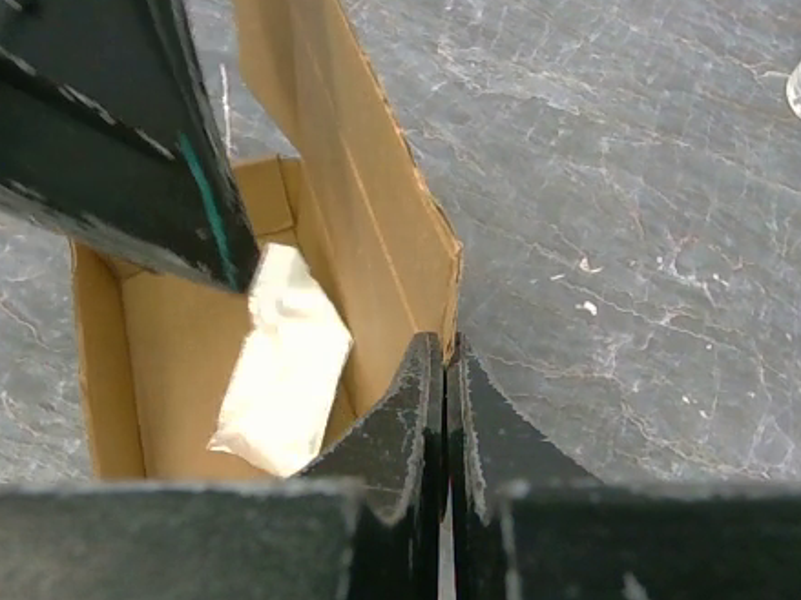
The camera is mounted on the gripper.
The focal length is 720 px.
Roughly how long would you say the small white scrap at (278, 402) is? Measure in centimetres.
8.1 cm or so.
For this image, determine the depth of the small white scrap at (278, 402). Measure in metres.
Roughly 0.294 m.
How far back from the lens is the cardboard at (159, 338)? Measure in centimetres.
Approximately 33.0 cm.
